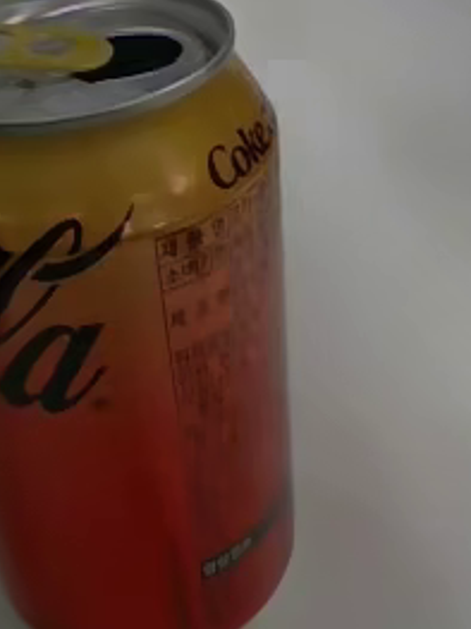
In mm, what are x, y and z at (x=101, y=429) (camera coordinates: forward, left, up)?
(148, 21, -18)

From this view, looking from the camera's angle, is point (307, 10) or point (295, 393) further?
point (307, 10)

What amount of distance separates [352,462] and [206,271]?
108mm

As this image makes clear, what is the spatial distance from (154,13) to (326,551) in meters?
0.123

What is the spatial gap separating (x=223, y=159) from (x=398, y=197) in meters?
0.202

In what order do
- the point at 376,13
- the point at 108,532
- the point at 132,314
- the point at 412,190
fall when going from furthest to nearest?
the point at 376,13
the point at 412,190
the point at 108,532
the point at 132,314

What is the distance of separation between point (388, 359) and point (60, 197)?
155 millimetres

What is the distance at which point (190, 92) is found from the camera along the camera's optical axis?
0.133m

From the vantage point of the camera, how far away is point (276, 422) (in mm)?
178

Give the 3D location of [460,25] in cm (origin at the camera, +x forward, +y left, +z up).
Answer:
(44.4, -10.7, 13.9)

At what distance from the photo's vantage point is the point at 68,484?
156 millimetres

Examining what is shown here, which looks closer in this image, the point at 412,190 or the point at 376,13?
the point at 412,190

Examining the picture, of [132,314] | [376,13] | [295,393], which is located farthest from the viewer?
[376,13]

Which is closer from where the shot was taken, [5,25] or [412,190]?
[5,25]

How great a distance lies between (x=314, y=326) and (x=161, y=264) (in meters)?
0.145

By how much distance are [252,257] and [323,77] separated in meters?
0.277

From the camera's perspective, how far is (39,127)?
0.124 m

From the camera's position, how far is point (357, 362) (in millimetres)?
262

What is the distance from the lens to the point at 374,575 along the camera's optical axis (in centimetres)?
20.9

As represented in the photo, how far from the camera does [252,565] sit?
0.189m

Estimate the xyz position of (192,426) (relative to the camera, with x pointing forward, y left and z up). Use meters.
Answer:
(0.155, 0.007, -0.018)

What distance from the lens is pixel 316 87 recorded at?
399 mm

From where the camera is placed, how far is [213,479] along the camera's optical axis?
0.544 feet
